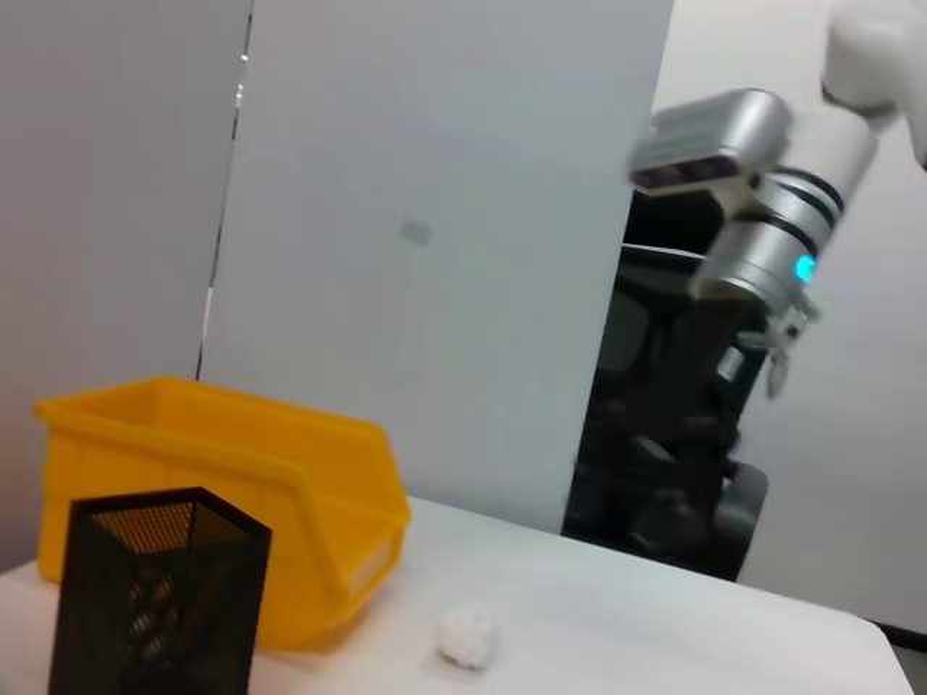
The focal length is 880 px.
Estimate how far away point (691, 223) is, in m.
1.745
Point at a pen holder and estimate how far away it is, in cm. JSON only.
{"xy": [155, 592], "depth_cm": 39.4}
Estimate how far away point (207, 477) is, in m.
0.524
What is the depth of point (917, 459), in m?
2.243
